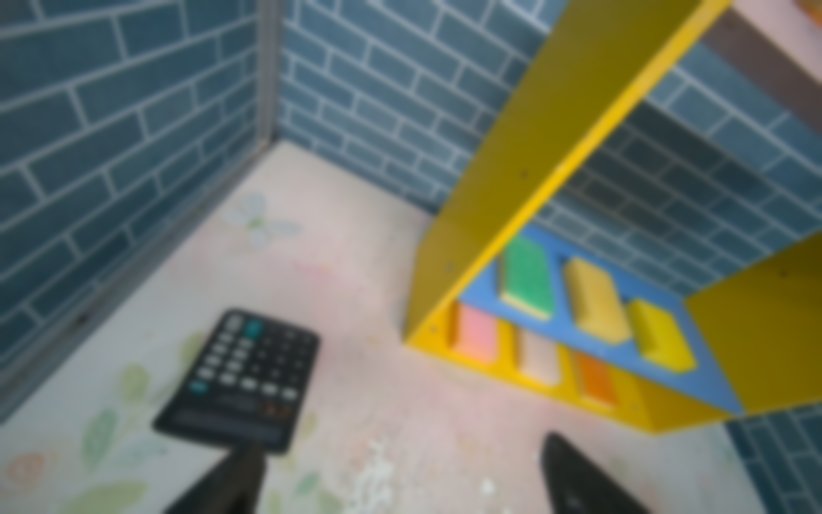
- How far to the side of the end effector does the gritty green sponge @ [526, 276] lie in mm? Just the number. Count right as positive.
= 166
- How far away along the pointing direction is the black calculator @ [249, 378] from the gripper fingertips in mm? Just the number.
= 176
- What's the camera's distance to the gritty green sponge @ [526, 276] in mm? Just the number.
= 367
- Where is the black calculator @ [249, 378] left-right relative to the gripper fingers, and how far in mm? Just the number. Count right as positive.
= -160
